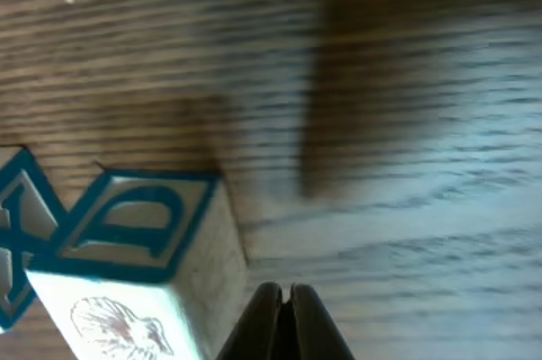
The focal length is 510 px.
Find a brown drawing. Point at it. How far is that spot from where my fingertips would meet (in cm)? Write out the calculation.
Where the fingertips would meet: at (282, 312), depth ≈ 9.5 cm
Brown drawing: at (126, 337), depth ≈ 9.6 cm
Forward = object depth - fingertip depth = 9.6 - 9.5 = 0.1 cm
Right of the fingertips ≈ -3.0 cm
Down from the fingertips ≈ 0.5 cm
Distance = √(forward² + right² + down²) = √(0.1² + (-3.0)² + 0.5²) = 3.0 cm
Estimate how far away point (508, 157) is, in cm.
9.0
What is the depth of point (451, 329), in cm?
12.0
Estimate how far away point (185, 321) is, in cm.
9.2
